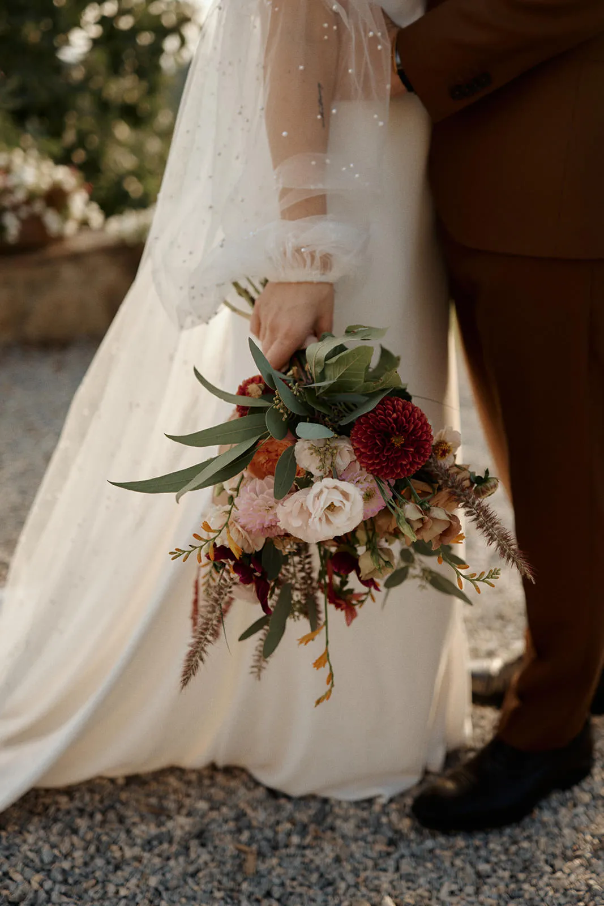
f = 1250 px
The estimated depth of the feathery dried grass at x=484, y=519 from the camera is 162 centimeters.
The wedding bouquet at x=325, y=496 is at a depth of 155 centimeters.
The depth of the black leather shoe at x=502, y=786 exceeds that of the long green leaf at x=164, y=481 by 47 centimeters.
